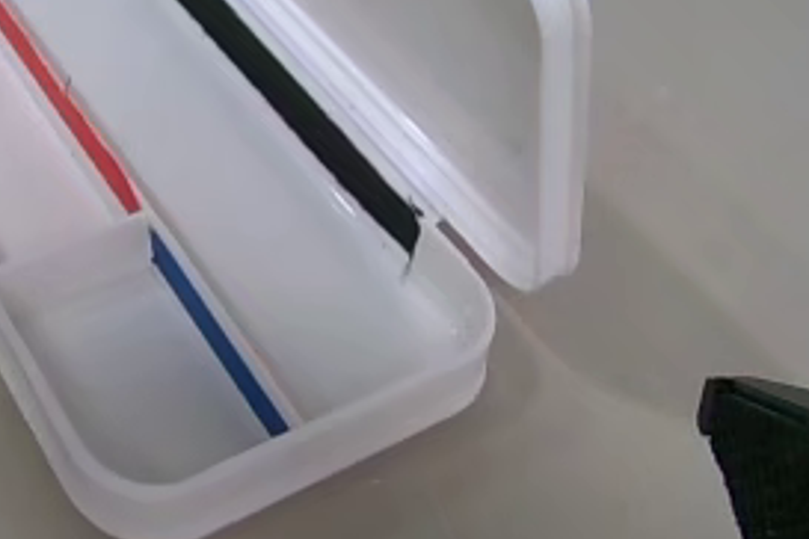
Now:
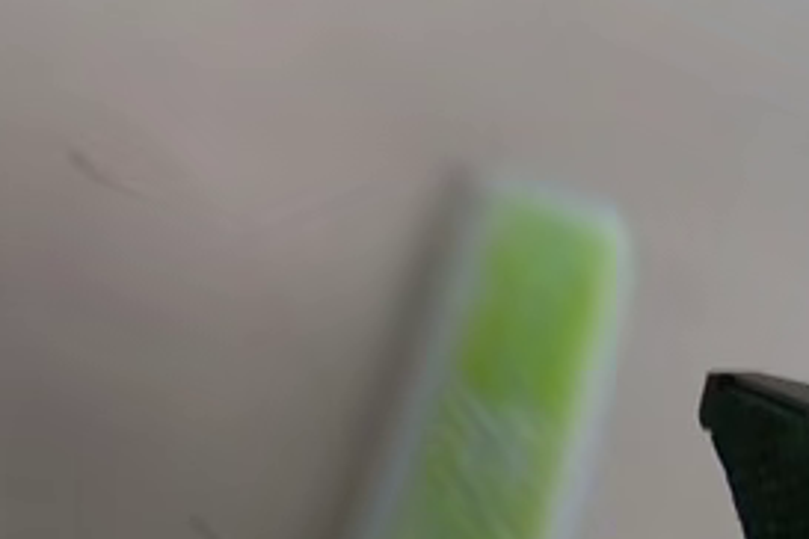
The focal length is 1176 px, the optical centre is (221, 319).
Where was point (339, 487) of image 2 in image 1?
out of view
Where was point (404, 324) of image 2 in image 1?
out of view
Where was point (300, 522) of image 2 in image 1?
out of view
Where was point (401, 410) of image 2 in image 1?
out of view
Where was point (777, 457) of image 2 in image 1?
on the gripper
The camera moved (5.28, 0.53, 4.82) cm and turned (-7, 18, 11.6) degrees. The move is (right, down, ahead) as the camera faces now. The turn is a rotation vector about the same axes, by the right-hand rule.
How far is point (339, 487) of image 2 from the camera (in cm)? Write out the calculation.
In image 1: out of view, so can't triangulate
Depth ≈ 17.0 cm
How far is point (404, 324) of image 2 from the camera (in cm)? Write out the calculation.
In image 1: out of view, so can't triangulate
Depth ≈ 18.8 cm
